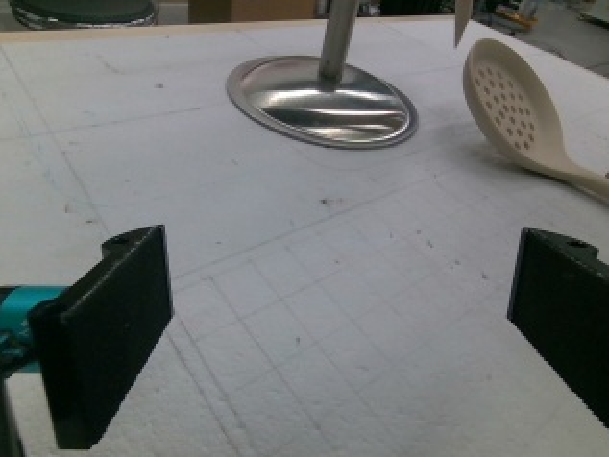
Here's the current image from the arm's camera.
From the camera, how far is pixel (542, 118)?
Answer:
about 0.323 m
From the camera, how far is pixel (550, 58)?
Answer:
about 0.541 m
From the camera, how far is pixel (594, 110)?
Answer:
about 0.420 m
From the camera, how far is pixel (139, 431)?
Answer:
about 0.126 m
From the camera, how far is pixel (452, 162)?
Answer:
about 0.287 m
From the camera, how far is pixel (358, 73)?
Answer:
about 0.340 m
